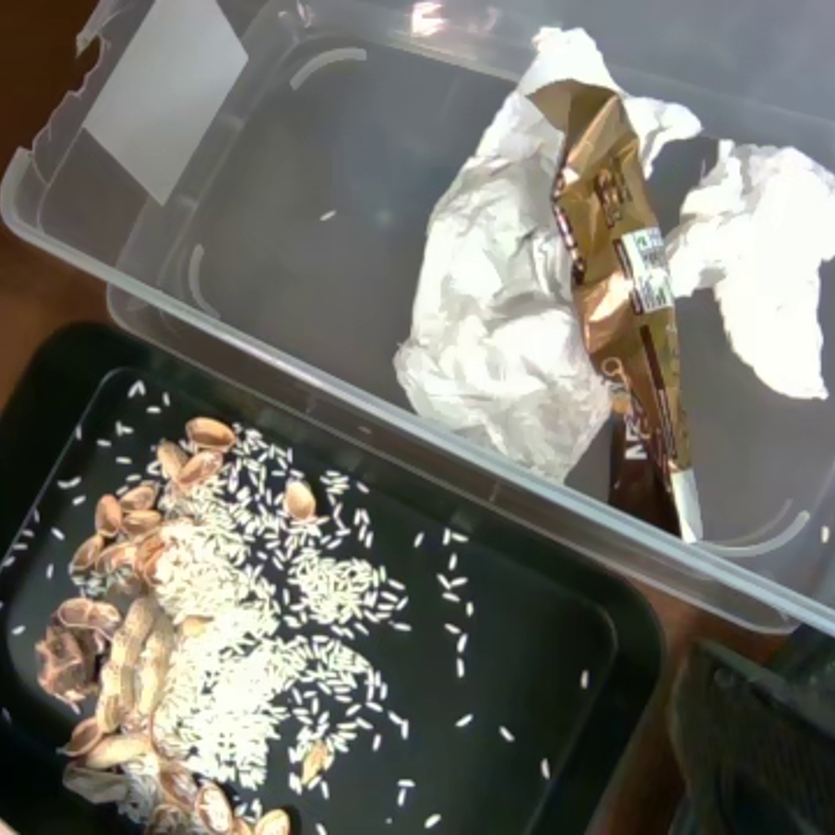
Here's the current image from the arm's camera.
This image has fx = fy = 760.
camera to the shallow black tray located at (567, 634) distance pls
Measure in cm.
28.1 centimeters

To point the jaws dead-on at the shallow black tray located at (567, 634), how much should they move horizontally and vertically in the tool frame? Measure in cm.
9.6 centimeters to the right, 12.4 centimeters down

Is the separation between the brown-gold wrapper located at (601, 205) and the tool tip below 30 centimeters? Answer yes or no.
yes

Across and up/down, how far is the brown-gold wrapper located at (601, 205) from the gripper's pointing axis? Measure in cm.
10.4 centimeters to the right, 2.2 centimeters up

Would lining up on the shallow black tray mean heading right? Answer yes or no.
yes

